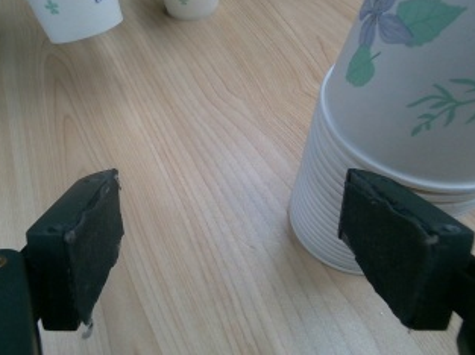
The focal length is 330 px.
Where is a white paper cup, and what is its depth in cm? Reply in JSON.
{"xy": [76, 14], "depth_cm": 20.8}
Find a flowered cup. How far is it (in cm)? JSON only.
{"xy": [425, 99], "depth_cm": 8.5}
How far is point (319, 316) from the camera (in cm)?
16.9
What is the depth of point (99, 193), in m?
0.09
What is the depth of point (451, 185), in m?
0.10
